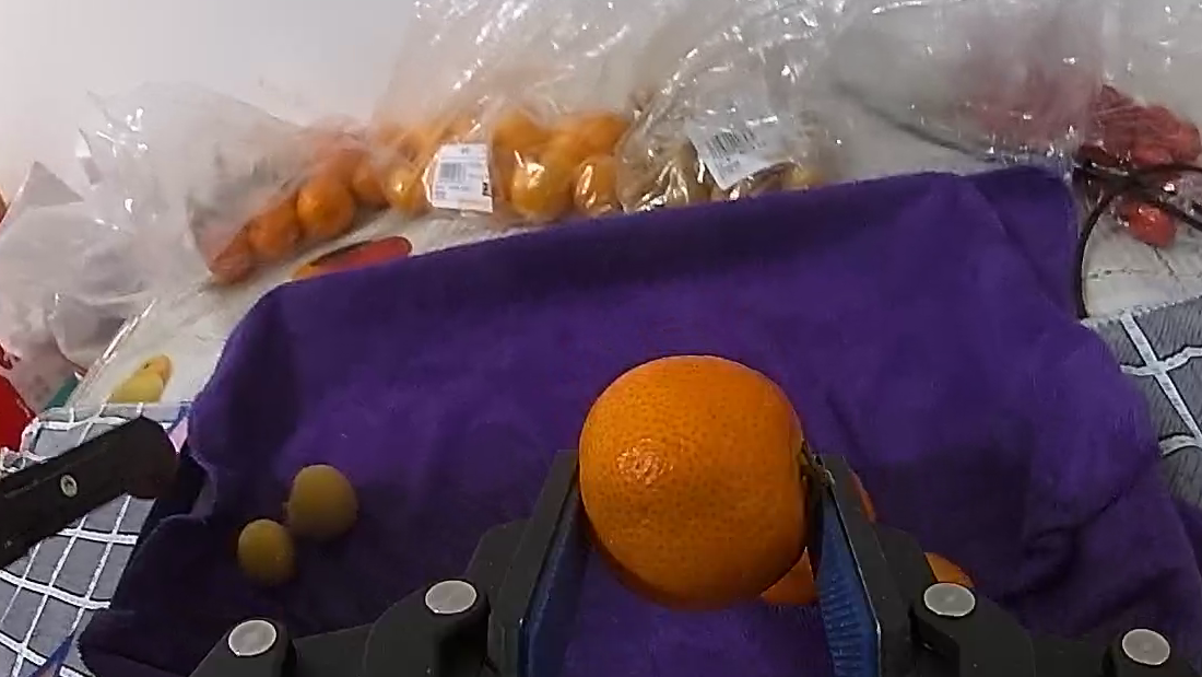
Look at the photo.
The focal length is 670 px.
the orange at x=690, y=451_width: 3.4 centimetres
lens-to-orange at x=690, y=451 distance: 9.6 centimetres
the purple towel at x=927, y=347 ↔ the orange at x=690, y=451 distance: 15.8 centimetres
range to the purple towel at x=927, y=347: 23.1 centimetres
